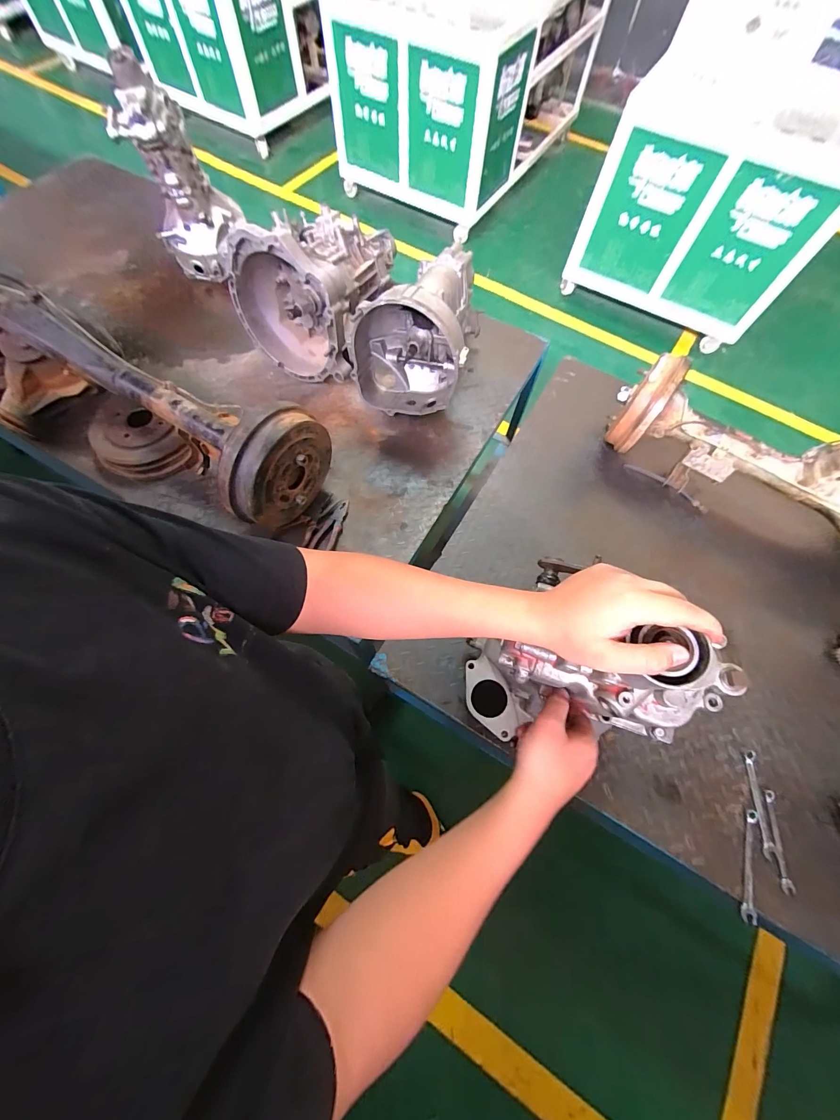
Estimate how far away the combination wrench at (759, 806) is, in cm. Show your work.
Opposite edges: (748, 751), (772, 861)
Real size across the line of sight ≈ 21.8 cm
Size in pixels = √((772 - 748)² + (861 - 751)²) = 113 px
Focal length ≈ 370 px
Depth = focal length × real size / size in pixels = 370 × 21.8 / 113 = 71.4 cm
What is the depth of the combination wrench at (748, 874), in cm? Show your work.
Opposite edges: (748, 808), (748, 924)
Real size across the line of sight ≈ 20.6 cm
Size in pixels = 924 - 808 = 116 px
Depth = focal length × real size / size in pixels = 370 × 20.6 / 116 = 65.7 cm
